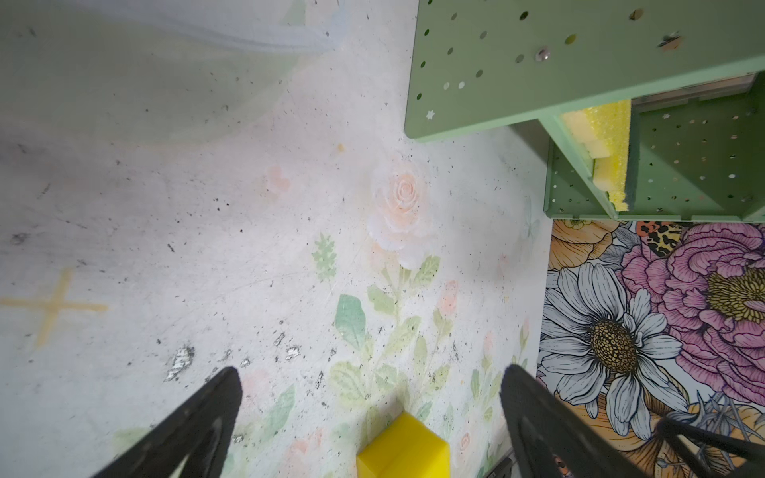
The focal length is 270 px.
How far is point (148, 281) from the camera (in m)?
0.139
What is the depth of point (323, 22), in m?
0.202
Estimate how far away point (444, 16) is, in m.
0.247
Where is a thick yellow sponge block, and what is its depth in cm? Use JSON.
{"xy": [403, 449], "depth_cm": 25.3}
